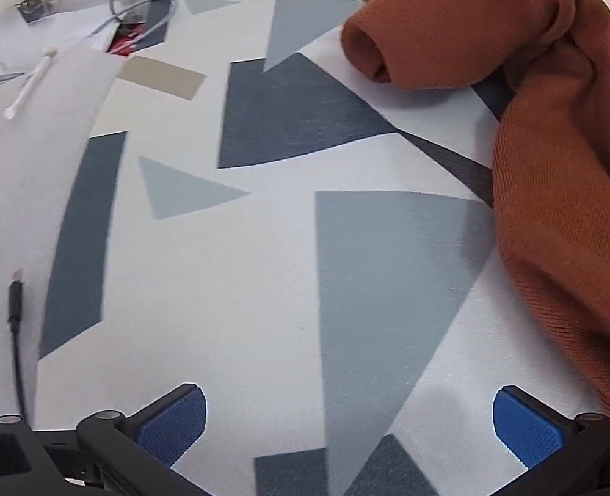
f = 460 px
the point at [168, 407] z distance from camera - 11.3 centimeters.
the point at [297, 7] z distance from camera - 42.0 centimeters.
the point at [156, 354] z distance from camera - 18.1 centimeters.
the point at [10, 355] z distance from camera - 16.6 centimeters.
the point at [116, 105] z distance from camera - 29.1 centimeters.
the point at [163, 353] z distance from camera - 18.2 centimeters.
